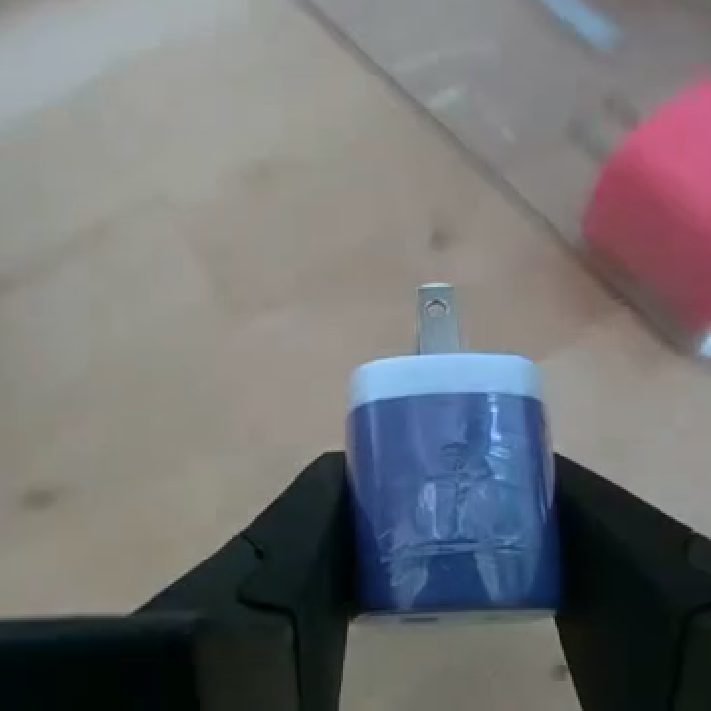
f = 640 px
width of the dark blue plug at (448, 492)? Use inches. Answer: 1.1 in
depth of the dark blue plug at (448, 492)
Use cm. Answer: 8.1 cm
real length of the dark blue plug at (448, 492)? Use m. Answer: 0.047 m
